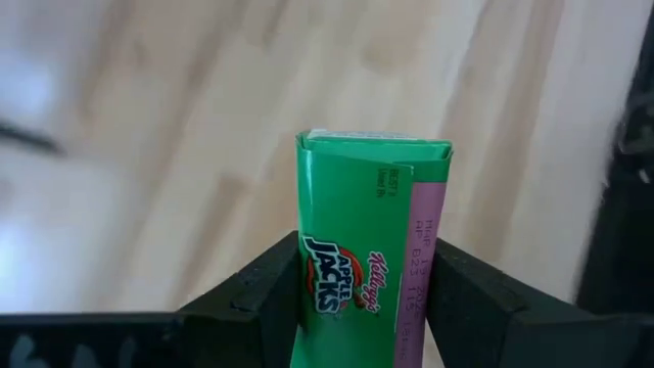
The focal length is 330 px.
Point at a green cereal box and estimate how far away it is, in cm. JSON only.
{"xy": [364, 260], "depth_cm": 8.4}
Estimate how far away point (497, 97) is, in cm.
29.4
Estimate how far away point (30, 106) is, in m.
0.326
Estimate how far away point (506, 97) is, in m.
0.293
